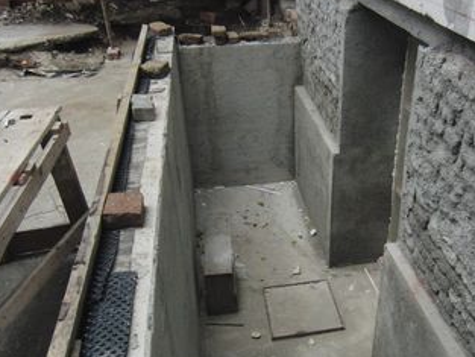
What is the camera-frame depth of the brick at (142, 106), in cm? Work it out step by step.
Opposite edges: (143, 93), (143, 121)
True size across the line of sight ≈ 14.6 cm
Size in the image = 121 - 93 = 28 px
Focal length ≈ 480 px
Depth = focal length * true size / size in the image = 480 * 14.6 / 28 = 250.3 cm
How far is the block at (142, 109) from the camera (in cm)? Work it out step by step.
Opposite edges: (143, 93), (143, 121)
True size across the line of sight ≈ 14.5 cm
Size in the image = 121 - 93 = 28 px
Depth = focal length * true size / size in the image = 480 * 14.5 / 28 = 248.6 cm
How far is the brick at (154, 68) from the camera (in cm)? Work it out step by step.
Opposite edges: (139, 68), (170, 68)
True size across the line of sight ≈ 19.8 cm
Size in the image = 170 - 139 = 31 px
Depth = focal length * true size / size in the image = 480 * 19.8 / 31 = 306.6 cm
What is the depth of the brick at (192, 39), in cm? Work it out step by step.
Opposite edges: (177, 39), (203, 39)
True size across the line of sight ≈ 25.0 cm
Size in the image = 203 - 177 = 26 px
Depth = focal length * true size / size in the image = 480 * 25.0 / 26 = 461.5 cm
